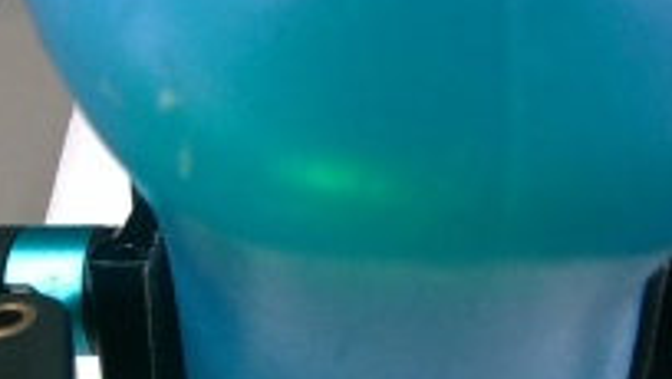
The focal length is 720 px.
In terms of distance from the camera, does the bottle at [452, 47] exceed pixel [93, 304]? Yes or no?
no
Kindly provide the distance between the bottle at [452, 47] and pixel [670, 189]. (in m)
0.019 metres
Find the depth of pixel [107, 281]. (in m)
0.078 metres
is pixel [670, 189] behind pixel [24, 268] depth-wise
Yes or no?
no
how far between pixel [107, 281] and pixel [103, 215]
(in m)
0.232 metres
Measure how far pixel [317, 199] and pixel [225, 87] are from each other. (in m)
0.010 metres
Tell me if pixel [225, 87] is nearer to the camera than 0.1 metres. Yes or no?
yes
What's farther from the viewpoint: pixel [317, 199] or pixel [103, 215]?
pixel [103, 215]
